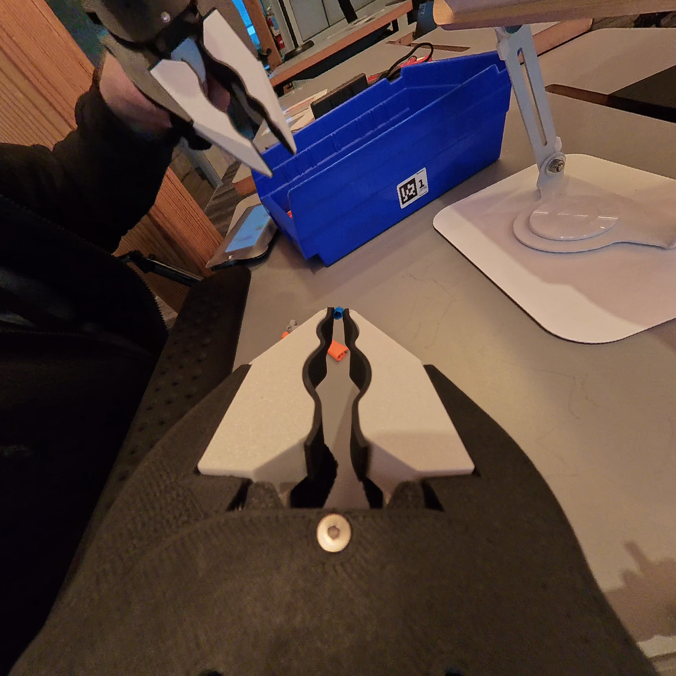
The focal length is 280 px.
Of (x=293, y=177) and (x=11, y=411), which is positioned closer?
(x=11, y=411)

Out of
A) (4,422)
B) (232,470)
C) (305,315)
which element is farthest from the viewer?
(305,315)

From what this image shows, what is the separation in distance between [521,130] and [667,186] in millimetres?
220

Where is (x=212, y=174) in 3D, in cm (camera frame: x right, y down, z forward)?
(-173.5, -226.0, 391.9)

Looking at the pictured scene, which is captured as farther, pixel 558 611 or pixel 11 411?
pixel 11 411

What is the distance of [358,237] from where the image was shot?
343 mm

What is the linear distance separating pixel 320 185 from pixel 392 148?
0.276 ft

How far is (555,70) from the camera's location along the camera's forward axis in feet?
1.534

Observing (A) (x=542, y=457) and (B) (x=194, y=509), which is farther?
(A) (x=542, y=457)

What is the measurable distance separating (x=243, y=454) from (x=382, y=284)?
0.256 metres

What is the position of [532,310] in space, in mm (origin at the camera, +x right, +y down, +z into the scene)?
(146, -21, 212)

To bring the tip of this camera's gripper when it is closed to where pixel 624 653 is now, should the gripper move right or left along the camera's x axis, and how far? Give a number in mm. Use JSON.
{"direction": "right", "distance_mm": 41}

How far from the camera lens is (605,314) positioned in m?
0.191

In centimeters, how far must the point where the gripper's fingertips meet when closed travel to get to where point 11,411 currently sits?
25.1

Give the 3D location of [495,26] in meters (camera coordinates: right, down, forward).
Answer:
(0.106, -0.210, 0.191)

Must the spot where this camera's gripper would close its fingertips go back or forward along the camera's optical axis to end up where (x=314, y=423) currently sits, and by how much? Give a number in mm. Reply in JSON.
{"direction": "back", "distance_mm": 78}

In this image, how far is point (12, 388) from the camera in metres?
0.211

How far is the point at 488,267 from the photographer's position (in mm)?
255

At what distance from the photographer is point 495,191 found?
0.319 metres

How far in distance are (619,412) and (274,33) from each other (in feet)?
17.489

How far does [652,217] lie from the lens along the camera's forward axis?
0.218 meters

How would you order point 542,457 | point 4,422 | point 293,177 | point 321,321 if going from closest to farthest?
point 321,321 → point 542,457 → point 4,422 → point 293,177

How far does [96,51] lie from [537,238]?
15.707 feet

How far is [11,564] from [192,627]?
268 mm

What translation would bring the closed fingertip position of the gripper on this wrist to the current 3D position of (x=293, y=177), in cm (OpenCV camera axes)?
(-7.0, -24.0, 29.7)

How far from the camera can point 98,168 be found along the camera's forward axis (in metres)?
0.331

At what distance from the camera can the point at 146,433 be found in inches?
10.11
